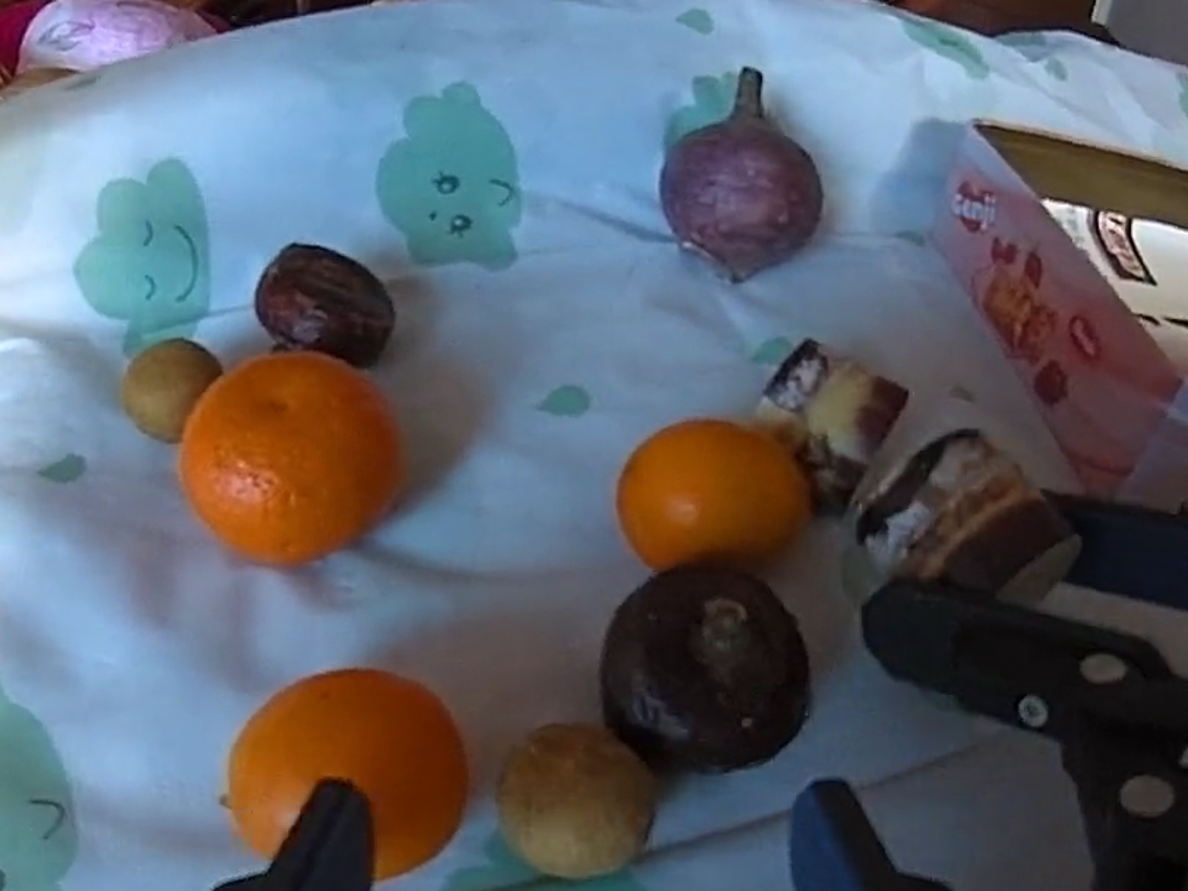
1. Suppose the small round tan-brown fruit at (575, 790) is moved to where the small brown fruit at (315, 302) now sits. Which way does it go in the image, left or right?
Left.
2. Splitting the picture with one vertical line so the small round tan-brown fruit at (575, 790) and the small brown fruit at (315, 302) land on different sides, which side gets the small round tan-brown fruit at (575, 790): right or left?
Right.
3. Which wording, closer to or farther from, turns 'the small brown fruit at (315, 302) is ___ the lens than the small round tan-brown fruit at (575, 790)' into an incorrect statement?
Closer to.
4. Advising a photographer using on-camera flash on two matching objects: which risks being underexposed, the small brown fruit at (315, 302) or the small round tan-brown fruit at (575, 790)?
The small brown fruit.
